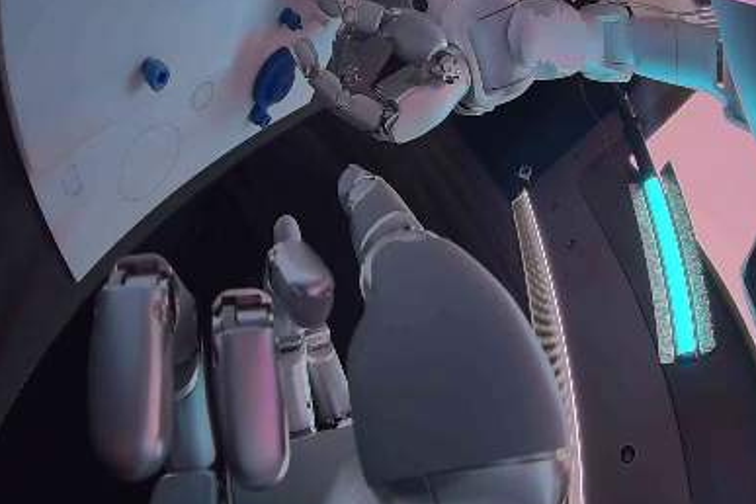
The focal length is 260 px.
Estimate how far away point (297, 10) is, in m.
0.208
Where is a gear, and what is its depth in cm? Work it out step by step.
Pixel: (272, 79)
Endpoints: (254, 121), (289, 51)
Apparent span = √((289 − 254)² + (121 − 51)²) = 78 px
Real span ≈ 7.5 cm
Depth = focal length × real span ÷ apparent span = 260 × 7.5 ÷ 78 = 25.0 cm
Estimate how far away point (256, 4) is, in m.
0.158
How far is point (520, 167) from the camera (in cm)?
312.8
